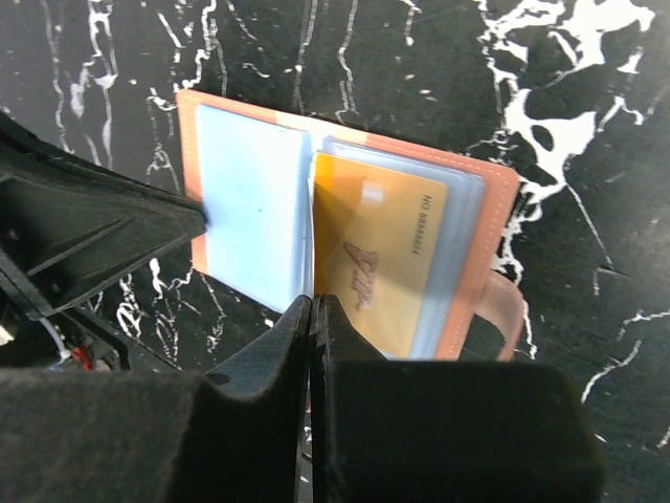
Operator: What's the depth to pixel x=504, y=264?
Robot: 15.8cm.
Operator: Give the 3D distance separating the orange-gold card at pixel x=377, y=252 and pixel x=148, y=195.
Robot: 11.7cm.
Operator: the depth at the light blue card at pixel x=251, y=210?
Robot: 19.9cm.
Operator: From this vantage point, how far off is the orange-gold card at pixel x=377, y=252?
Robot: 16.9cm.
